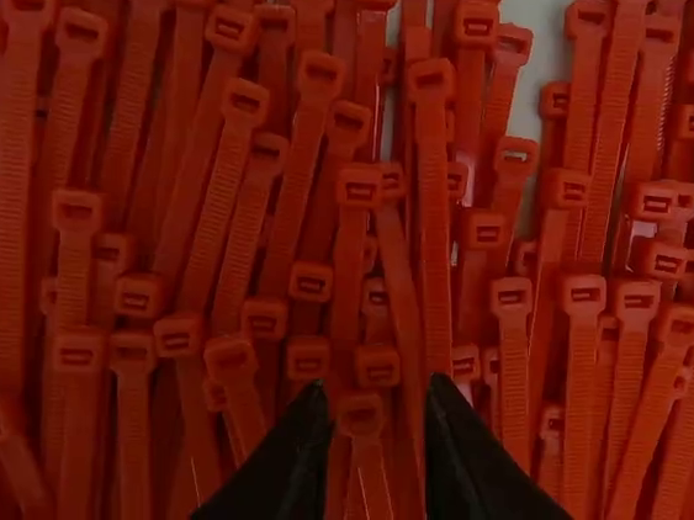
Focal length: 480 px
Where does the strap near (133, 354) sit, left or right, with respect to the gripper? Left
